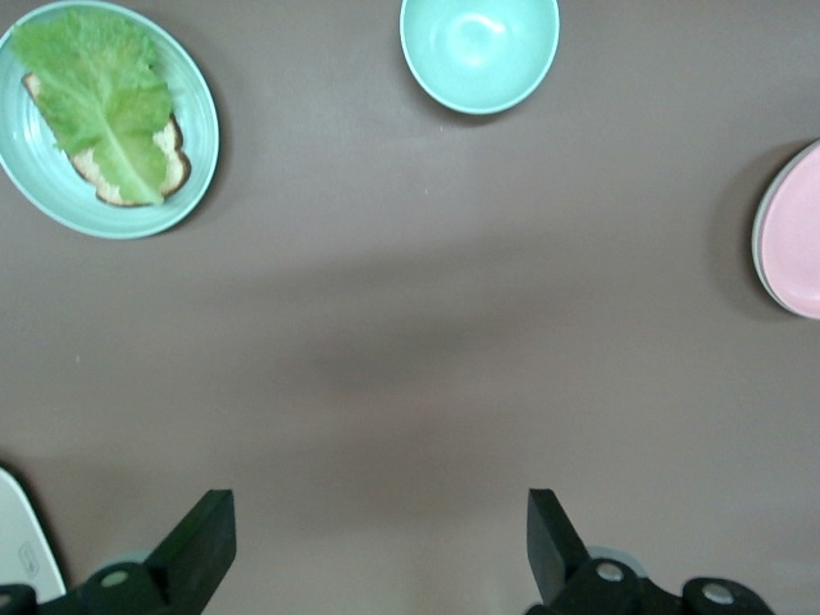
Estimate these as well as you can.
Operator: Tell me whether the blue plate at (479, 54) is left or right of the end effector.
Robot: right
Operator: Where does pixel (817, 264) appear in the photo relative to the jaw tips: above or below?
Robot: above
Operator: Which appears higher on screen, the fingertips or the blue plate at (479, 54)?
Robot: the blue plate at (479, 54)
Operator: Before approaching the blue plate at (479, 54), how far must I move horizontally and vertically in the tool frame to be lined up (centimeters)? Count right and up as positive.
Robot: [7.2, 27.9]
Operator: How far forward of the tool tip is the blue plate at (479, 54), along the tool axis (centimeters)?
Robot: 32.7
